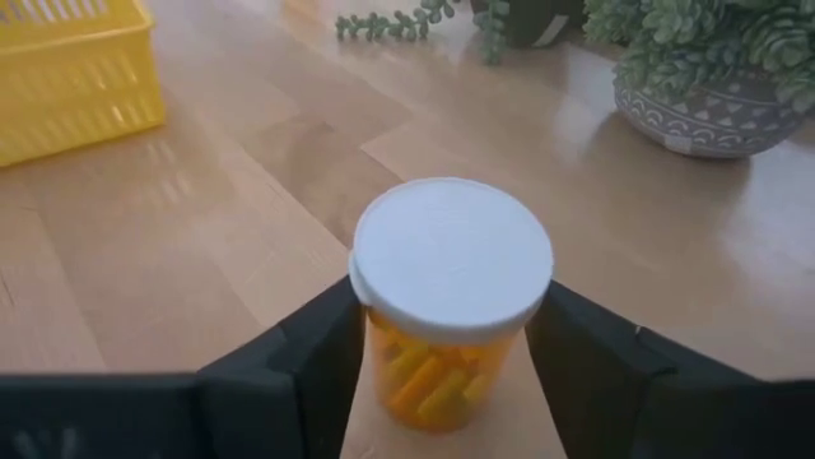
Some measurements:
Which is nearer to us in this shot, the white cap @ (x=451, y=262) or the yellow basket @ (x=80, y=94)?
Answer:
The white cap.
Determine whether the white cap @ (x=451, y=262) is wider than 4 inches. Write 1 for yes and 0 for no.
Answer:
0
Can you measure the yellow basket @ (x=80, y=94) to the white cap @ (x=451, y=262)?
Answer:
8.2 inches.
